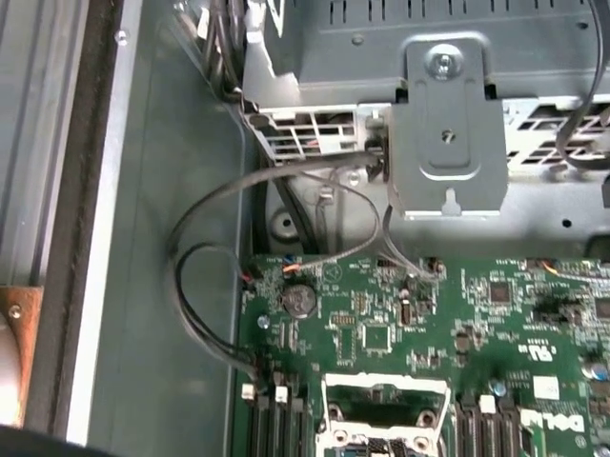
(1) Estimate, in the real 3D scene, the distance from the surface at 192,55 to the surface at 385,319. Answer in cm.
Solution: Roughly 17.4 cm in a straight line.
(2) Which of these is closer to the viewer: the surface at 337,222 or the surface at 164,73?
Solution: The surface at 164,73 is closer.
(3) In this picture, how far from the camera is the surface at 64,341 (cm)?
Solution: Its depth is about 10.6 cm.
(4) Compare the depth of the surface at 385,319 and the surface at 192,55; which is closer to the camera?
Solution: It's the surface at 192,55.
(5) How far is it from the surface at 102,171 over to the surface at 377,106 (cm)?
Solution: That's roughly 11.6 cm.
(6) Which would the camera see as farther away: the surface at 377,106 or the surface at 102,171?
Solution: Looks like the surface at 377,106.
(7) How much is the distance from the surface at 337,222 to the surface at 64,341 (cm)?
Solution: 17.4 cm
